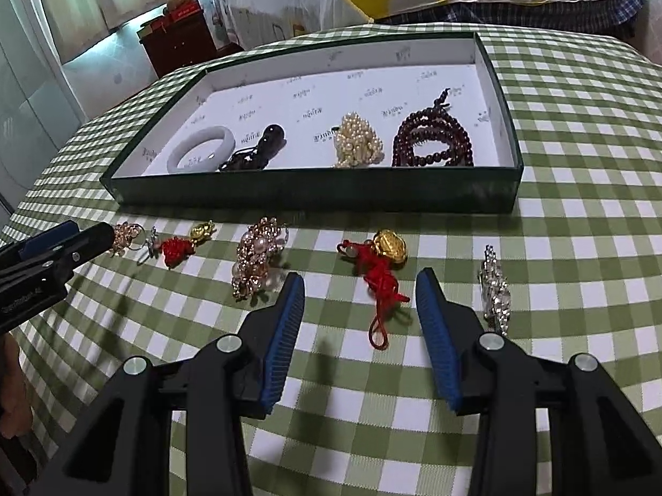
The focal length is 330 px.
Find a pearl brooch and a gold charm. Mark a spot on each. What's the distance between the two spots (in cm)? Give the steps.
Pearl brooch: at (358, 143), depth ~ 21.0 cm
Gold charm: at (388, 244), depth ~ 16.5 cm
Offset in the image plane ~ 6.1 cm
Depth offset = 21.0 - 16.5 = 4.5 cm
Total distance = sqrt(offset in the image plane**2 + depth offset**2) = sqrt(6.1**2 + 4.5**2) = 7.6 cm
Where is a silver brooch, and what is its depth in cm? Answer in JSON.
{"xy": [495, 287], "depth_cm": 13.6}
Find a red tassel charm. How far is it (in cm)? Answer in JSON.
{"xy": [176, 249], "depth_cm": 19.2}
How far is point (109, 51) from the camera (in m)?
1.725
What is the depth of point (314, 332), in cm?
14.7
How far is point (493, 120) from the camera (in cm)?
22.1
